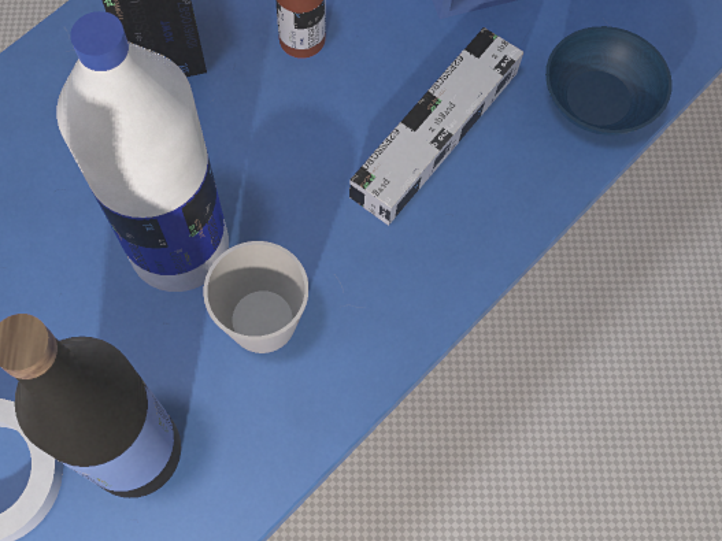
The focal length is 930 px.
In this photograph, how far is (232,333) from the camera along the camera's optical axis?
2.296 feet

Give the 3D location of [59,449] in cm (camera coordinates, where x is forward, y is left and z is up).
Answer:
(55.0, 18.0, -10.7)

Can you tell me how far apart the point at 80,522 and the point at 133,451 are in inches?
6.11

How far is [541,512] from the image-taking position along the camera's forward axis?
4.718 ft

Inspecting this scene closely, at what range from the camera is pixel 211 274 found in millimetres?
717

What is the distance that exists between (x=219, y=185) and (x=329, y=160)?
10.1 centimetres

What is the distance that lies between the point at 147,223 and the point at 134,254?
7.4cm

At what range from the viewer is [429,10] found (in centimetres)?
90.3

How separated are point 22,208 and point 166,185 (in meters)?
0.26

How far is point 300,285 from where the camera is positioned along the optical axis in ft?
2.40

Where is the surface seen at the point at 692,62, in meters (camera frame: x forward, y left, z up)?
(0.890, -0.309, 0.195)

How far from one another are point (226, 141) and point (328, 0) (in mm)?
181

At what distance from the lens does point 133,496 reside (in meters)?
0.72

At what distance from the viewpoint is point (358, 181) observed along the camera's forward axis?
79.3cm

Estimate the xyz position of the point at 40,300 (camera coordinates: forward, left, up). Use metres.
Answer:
(0.785, 0.274, -0.026)

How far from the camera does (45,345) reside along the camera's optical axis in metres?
0.46

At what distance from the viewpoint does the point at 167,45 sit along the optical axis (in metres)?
0.82
